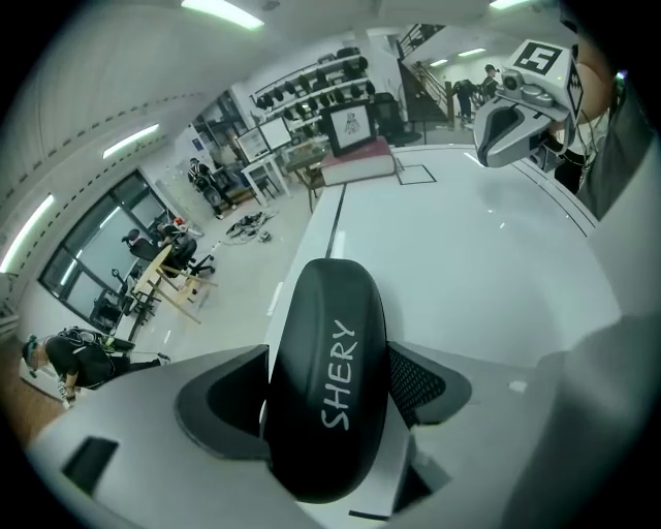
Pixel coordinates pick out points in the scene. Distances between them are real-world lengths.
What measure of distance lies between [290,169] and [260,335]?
1.56 meters

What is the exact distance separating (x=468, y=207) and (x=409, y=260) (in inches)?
5.54

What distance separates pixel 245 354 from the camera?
0.08 meters

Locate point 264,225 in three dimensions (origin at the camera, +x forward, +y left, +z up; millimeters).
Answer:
(2193, 966, 599)

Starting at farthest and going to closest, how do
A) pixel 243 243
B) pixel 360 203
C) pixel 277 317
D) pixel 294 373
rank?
pixel 243 243 > pixel 360 203 > pixel 277 317 > pixel 294 373

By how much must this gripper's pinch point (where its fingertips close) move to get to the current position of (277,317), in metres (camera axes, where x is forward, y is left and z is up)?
(0.056, 0.067, -0.005)

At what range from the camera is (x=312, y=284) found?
107mm

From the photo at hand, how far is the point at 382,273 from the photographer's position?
0.513 feet

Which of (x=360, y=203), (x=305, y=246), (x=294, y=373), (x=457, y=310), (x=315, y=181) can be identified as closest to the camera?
(x=294, y=373)

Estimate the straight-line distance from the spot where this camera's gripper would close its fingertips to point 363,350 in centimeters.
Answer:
2.8

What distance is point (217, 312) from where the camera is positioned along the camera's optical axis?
140.8 centimetres

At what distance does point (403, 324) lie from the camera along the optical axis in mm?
118

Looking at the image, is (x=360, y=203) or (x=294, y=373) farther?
(x=360, y=203)

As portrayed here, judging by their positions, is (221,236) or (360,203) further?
(221,236)

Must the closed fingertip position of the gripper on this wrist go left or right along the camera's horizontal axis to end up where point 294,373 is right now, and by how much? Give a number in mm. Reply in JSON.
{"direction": "left", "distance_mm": 29}

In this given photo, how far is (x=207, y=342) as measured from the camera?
3.935 ft

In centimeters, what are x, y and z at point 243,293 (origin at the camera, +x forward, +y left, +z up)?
(145.5, 87.8, -28.7)

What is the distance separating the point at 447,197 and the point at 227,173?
5.61 meters

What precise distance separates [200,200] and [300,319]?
16.745ft

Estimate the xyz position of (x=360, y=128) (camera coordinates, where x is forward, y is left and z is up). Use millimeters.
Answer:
(315, -79, 347)

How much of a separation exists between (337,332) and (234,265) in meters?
2.12

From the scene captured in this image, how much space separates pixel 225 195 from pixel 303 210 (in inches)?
103.70

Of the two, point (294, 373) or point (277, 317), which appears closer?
point (294, 373)

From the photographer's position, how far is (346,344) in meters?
0.09

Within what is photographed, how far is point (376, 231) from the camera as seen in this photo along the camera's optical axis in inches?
7.74

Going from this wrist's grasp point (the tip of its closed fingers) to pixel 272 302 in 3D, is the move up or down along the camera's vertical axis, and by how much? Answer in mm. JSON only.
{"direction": "down", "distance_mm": 264}

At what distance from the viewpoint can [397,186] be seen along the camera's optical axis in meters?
0.26
